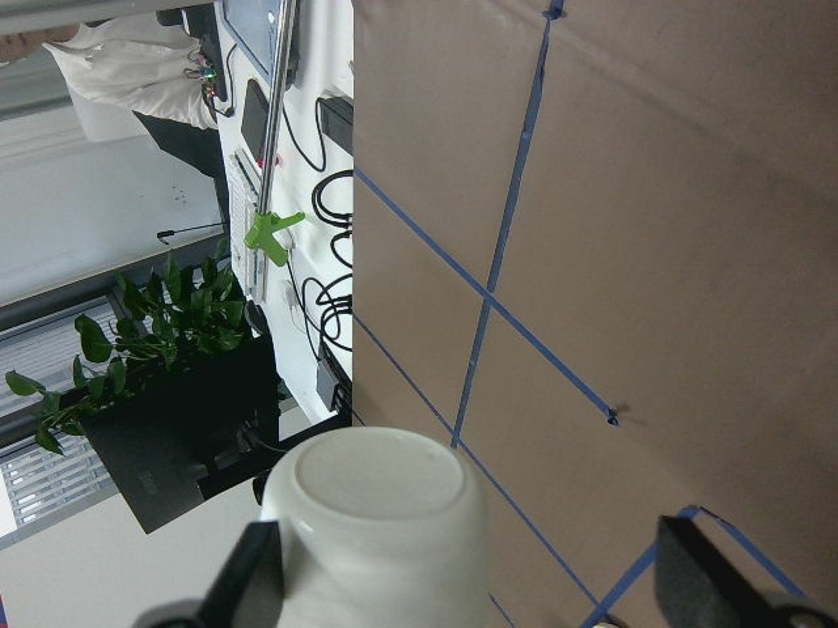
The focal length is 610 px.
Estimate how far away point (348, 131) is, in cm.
76.7
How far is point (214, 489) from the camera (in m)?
1.139
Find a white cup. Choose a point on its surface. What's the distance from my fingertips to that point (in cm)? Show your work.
Where the fingertips would meet: pixel (466, 533), depth: about 16.0 cm
White cup: pixel (376, 506), depth: about 14.6 cm
Ahead = object depth - fingertip depth = 14.6 - 16.0 = -1.4 cm
Right of the fingertips: about -2.3 cm
Down from the fingertips: about -1.1 cm
Distance = sqrt(ahead^2 + right^2 + down^2) = sqrt((-1.4)^2 + (-2.3)^2 + (-1.1)^2) = 2.9 cm
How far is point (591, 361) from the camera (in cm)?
48.3
